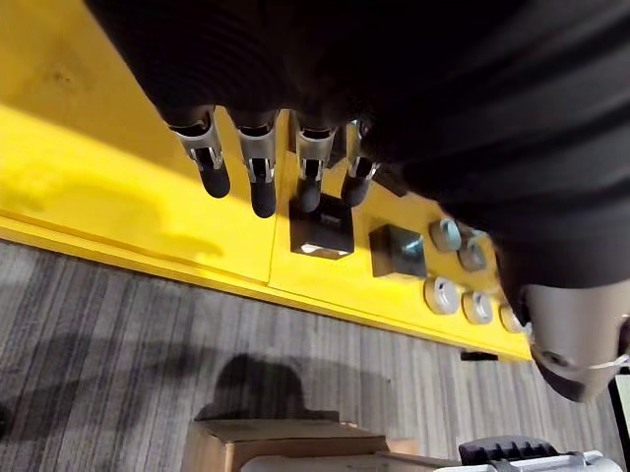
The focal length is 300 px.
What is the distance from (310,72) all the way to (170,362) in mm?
571

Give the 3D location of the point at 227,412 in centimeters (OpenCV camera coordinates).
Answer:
(-17.0, 30.3, 54.6)

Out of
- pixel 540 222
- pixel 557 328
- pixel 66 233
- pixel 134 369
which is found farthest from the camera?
pixel 134 369

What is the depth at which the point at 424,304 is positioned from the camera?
627mm

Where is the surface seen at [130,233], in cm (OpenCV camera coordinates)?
(-22.8, -1.6, 35.7)

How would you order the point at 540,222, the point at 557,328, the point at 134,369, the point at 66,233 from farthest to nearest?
the point at 134,369 → the point at 66,233 → the point at 557,328 → the point at 540,222

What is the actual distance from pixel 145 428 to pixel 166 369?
8.8 centimetres

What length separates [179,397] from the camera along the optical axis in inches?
20.15

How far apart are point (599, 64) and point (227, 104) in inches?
3.46

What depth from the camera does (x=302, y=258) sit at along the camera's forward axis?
1.581ft

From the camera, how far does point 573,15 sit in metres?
0.043

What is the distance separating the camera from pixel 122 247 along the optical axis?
35.2cm

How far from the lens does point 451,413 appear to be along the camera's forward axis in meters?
0.868

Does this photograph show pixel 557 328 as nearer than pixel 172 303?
Yes

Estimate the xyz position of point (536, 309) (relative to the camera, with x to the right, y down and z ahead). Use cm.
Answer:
(9.2, 2.7, 12.8)

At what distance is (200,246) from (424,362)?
738 mm

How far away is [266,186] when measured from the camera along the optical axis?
0.613ft

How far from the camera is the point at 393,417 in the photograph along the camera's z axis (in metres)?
0.750

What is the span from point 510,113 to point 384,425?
32.38 inches

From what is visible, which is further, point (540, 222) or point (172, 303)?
point (172, 303)

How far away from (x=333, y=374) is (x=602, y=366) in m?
0.621

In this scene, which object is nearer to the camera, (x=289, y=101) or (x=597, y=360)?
(x=289, y=101)

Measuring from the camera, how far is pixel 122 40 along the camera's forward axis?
68 millimetres
